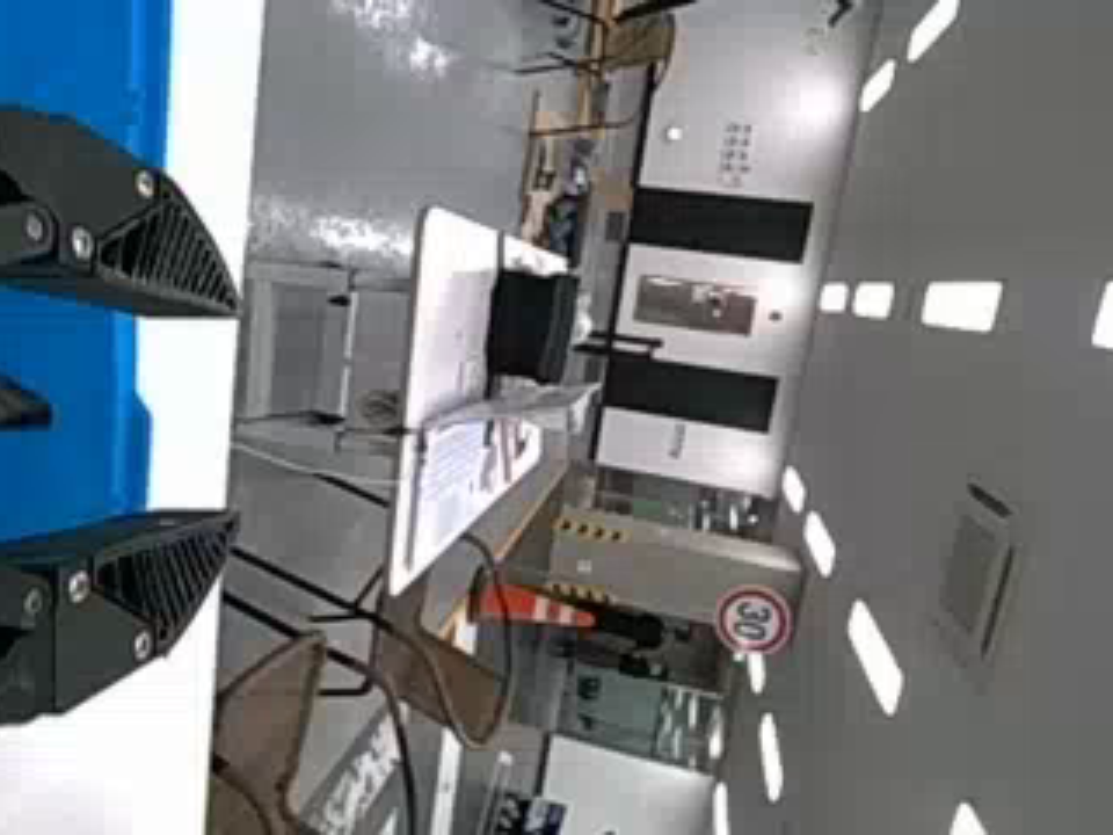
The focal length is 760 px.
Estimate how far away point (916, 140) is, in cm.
592.9
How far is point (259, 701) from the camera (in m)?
1.397
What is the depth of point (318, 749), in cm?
283.0
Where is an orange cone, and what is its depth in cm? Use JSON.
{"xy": [533, 607], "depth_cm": 498.8}
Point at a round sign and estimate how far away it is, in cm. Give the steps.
Pixel: (753, 614)
Endpoints: (718, 619), (791, 619)
Size in the image = 791 - 718 = 73 px
Physical size ~ 46.7 cm
Distance from the camera = focal length * physical size / size in the image = 760 * 46.7 / 73 = 486.2 cm
